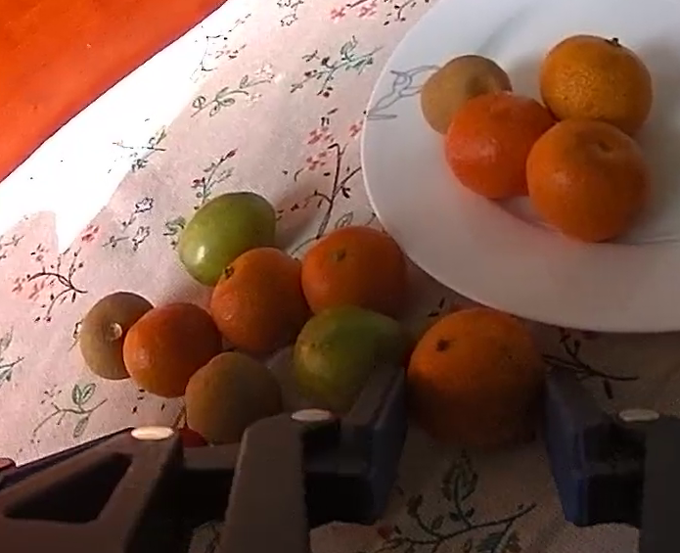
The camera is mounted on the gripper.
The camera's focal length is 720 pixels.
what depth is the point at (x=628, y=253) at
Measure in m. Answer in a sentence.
The depth of the point at (x=628, y=253) is 0.173 m.

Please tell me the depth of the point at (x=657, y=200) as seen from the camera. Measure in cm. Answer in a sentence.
The depth of the point at (x=657, y=200) is 18.3 cm.

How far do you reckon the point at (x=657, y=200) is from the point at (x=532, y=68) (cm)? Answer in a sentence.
Measured point to point, the point at (x=657, y=200) and the point at (x=532, y=68) are 8.1 cm apart.

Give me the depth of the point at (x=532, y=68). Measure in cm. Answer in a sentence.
The point at (x=532, y=68) lies at roughly 24.1 cm from the camera.

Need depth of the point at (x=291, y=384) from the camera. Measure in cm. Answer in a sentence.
Looking through the camera, the point at (x=291, y=384) is about 20.7 cm away.

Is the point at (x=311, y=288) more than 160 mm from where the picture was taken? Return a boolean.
true

